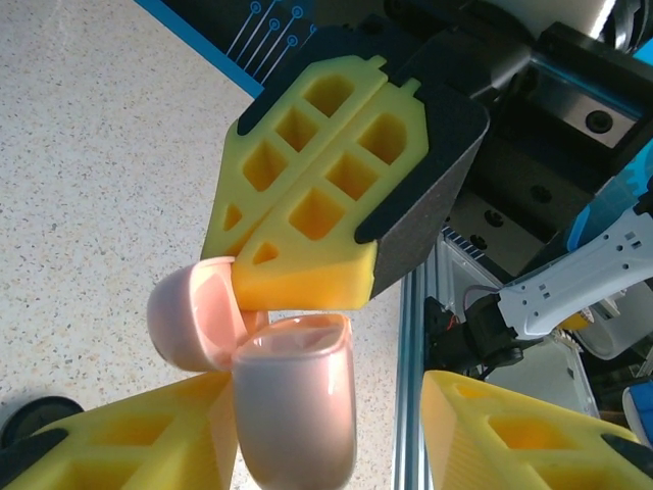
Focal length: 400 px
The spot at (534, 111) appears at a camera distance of 10cm.
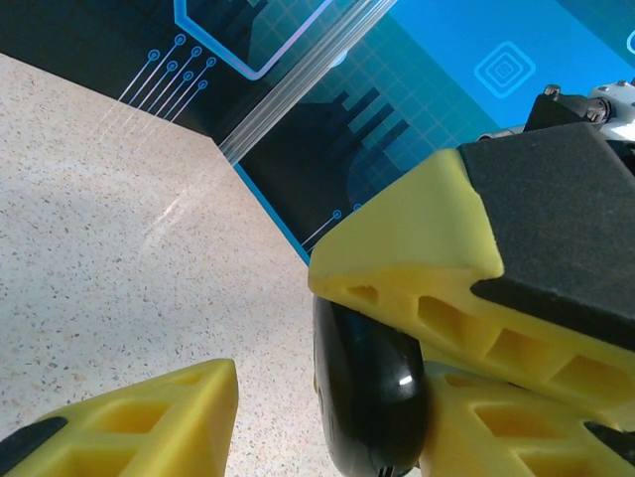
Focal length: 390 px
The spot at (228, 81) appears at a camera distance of 68cm.
